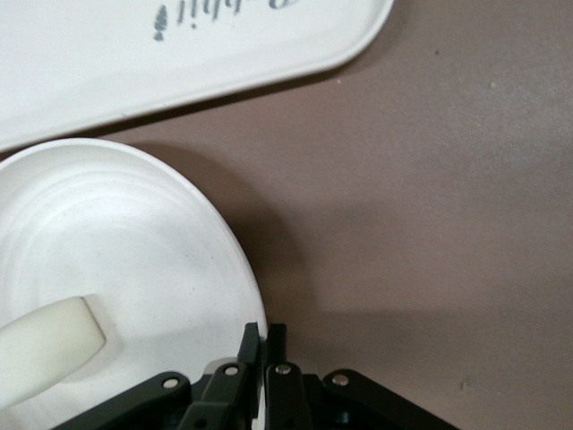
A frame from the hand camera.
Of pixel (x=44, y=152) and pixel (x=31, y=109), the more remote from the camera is pixel (x=31, y=109).
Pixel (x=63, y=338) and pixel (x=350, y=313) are 14.6 cm apart.
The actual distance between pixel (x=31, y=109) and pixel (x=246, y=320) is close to 16.5 cm.
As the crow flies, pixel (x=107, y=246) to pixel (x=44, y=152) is 5.4 cm.
